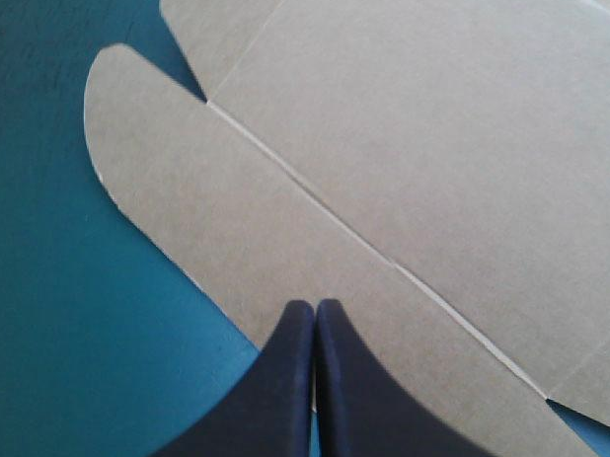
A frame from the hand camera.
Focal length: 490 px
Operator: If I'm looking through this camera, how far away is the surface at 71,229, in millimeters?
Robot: I'd estimate 350 millimeters.
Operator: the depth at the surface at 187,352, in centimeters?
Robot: Its depth is about 31.8 centimeters.
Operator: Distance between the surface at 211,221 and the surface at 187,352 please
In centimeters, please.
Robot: I'd say 8.9 centimeters.
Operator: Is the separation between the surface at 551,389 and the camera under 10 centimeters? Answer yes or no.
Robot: no
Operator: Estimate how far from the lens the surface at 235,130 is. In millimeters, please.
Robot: Somewhere near 365 millimeters.
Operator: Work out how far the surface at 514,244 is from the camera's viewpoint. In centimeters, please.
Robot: Approximately 30.6 centimeters.
